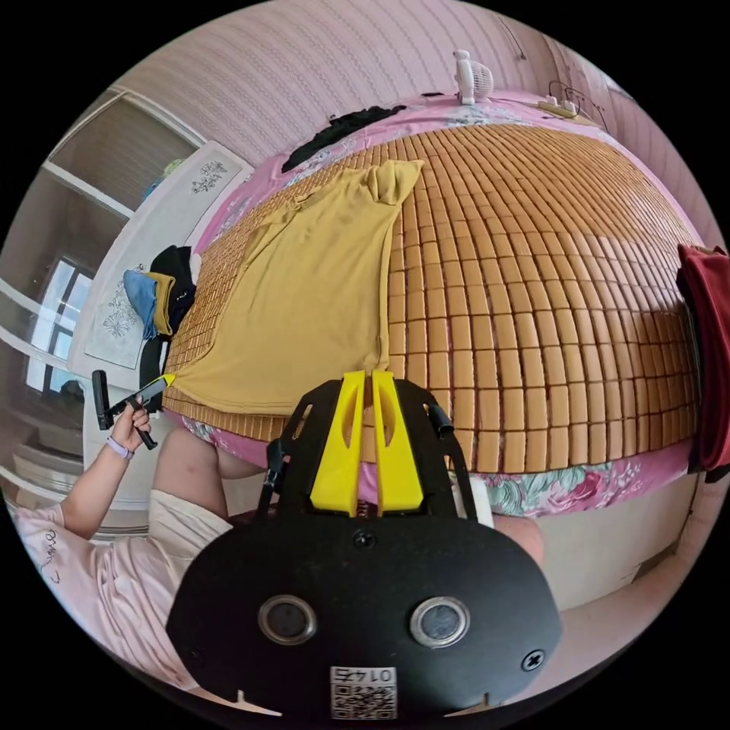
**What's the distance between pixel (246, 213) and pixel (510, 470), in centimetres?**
My estimate is 124.8 cm.

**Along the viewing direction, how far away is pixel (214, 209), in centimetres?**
Close to 104.3 cm.

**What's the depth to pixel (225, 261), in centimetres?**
Approximately 63.7 cm.

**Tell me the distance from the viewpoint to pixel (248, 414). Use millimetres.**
I'd estimate 343 mm.

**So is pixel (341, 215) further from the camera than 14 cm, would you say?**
yes

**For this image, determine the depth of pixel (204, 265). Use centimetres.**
I'd estimate 79.6 cm.

